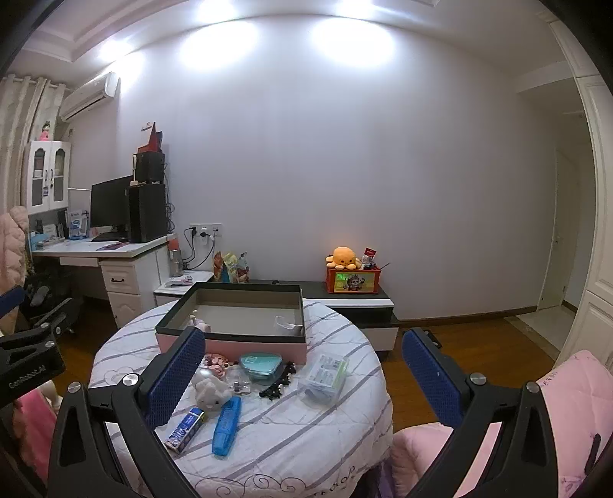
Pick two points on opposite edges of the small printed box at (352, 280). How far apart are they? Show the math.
Actual size: about 33.3 cm
Opposite edges: (326, 280), (378, 280)
Size in pixels = 378 - 326 = 52 px
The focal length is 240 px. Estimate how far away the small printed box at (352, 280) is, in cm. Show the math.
Distance = focal length * actual size / size in pixels = 240 * 33.3 / 52 = 153.7 cm
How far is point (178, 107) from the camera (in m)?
1.297
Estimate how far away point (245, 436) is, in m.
0.232
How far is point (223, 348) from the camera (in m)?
0.371
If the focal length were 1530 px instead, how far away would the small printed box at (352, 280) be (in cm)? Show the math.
Distance = focal length * actual size / size in pixels = 1530 * 33.3 / 52 = 979.8 cm
